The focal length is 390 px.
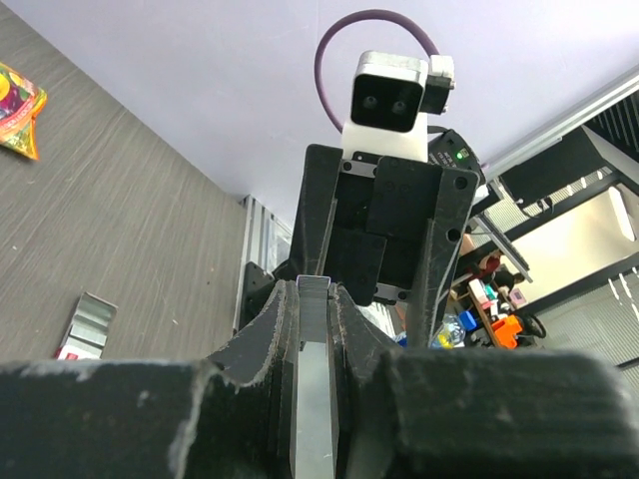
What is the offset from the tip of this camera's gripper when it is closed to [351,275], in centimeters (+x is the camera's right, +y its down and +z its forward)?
(2.4, 0.4, 10.8)

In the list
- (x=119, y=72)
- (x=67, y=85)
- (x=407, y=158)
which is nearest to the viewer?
(x=407, y=158)

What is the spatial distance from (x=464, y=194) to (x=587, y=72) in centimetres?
71.7

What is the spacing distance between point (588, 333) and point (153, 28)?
3.63m

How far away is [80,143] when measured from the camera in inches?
21.31

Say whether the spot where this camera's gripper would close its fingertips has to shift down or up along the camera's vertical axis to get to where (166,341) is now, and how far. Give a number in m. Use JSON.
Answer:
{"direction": "down", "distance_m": 0.105}

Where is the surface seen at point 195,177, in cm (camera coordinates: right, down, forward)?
(-23.5, -12.1, 73.5)

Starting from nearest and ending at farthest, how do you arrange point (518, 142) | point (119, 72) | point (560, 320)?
point (119, 72) < point (518, 142) < point (560, 320)

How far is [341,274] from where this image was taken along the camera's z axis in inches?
10.16

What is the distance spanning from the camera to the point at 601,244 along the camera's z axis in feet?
10.71

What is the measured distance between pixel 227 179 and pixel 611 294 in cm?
347.7

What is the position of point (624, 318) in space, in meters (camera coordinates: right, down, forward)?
(2.386, 0.606, 3.041)

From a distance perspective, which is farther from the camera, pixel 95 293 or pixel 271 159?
pixel 271 159

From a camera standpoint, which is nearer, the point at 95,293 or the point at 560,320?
the point at 95,293

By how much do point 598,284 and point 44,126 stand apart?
149.62 inches

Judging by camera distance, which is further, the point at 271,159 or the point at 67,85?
the point at 271,159

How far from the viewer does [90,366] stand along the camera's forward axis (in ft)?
0.11

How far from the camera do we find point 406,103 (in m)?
0.24

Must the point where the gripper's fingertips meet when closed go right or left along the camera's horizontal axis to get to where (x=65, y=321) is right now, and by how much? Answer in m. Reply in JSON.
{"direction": "left", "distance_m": 0.253}

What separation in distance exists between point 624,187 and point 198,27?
3.92 m

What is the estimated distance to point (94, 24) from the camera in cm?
62.0

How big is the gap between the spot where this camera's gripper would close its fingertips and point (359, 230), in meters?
0.11

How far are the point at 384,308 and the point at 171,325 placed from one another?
0.78 metres

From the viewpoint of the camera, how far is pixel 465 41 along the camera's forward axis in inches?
26.59

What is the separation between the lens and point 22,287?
14.74 inches

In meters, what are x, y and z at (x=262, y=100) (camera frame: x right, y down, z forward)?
(-0.109, -0.265, 0.732)

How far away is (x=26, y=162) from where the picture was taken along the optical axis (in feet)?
1.49
